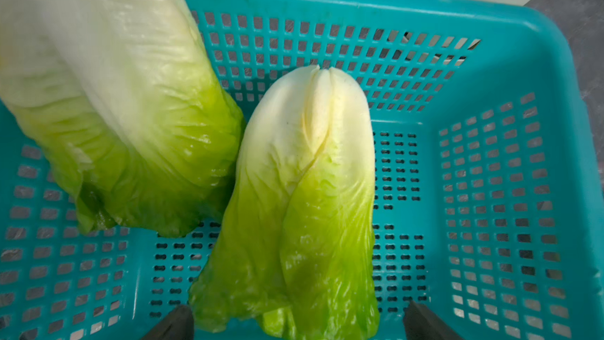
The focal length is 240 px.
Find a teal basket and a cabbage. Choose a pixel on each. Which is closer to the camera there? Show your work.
Teal basket: pixel (494, 247), depth ≈ 18.9 cm
Cabbage: pixel (88, 53), depth ≈ 9.2 cm
Compare the depths: 9.2 < 18.9
Closer to the camera: cabbage
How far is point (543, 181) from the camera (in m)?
0.161
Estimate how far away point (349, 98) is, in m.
0.140
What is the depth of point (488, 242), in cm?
19.3
